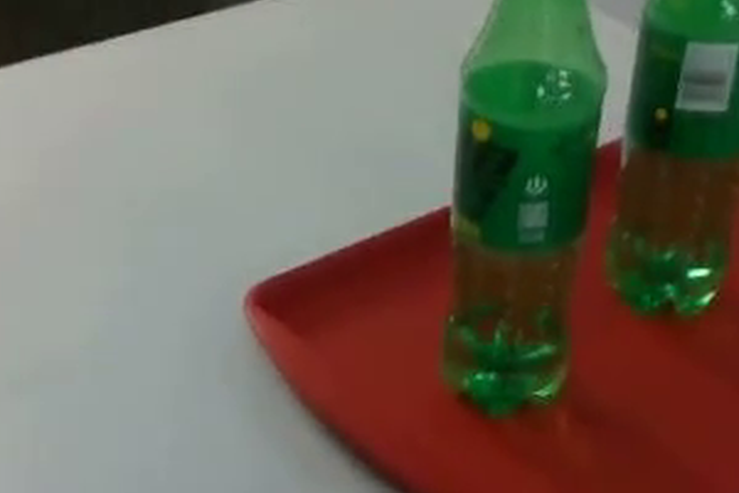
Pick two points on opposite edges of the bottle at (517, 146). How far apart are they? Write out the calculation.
Actual size ≈ 5.7 cm
Edge pixels: (458, 138), (592, 157)
Size in the image = √((592 - 458)² + (157 - 138)²) = 135 px
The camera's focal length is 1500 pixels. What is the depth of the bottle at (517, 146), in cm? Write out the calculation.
Distance = focal length · actual size / size in the image = 1500 · 5.7 / 135 = 63.3 cm
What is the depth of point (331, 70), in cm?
100.6
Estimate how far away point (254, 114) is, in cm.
95.7
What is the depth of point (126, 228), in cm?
85.2
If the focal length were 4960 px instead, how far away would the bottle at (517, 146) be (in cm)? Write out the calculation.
Distance = focal length · actual size / size in the image = 4960 · 5.7 / 135 = 209.4 cm
